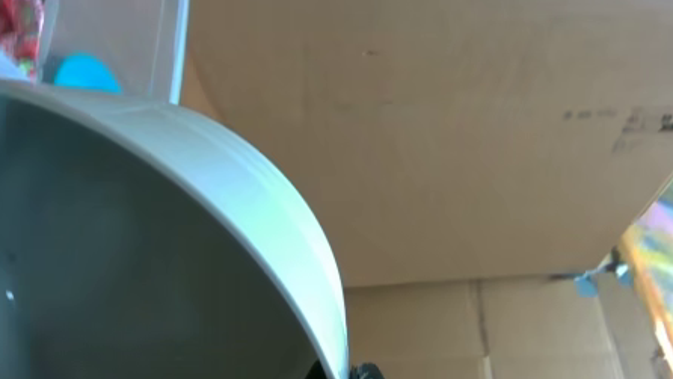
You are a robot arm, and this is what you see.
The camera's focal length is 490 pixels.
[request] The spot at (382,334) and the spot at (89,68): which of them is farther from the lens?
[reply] spot at (382,334)
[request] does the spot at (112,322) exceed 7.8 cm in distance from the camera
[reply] Yes.
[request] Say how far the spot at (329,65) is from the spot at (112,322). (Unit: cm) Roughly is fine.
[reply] 56
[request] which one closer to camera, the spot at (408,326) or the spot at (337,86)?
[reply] spot at (337,86)
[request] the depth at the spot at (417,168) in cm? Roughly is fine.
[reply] 84
